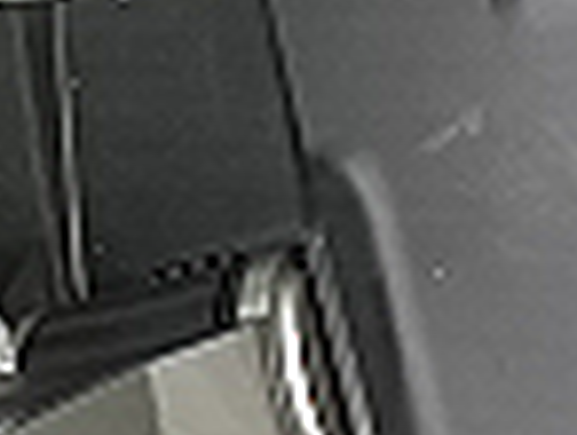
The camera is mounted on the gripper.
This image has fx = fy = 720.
Prompt: what depth is the spot at x=470, y=130 at
In cm, please.
Response: Depth: 39.4 centimeters.

Prompt: what depth is the spot at x=367, y=272 at
In cm, please.
Response: Depth: 39.6 centimeters.

Prompt: what depth is the spot at x=446, y=130 at
In cm, please.
Response: Depth: 39.8 centimeters.

Prompt: what depth is the spot at x=509, y=280 at
In cm, please.
Response: Depth: 37.9 centimeters.

Prompt: what depth is the spot at x=248, y=407 at
In cm, please.
Response: Depth: 31.2 centimeters.

Prompt: what depth is the spot at x=573, y=75 at
In cm, please.
Response: Depth: 38.0 centimeters.

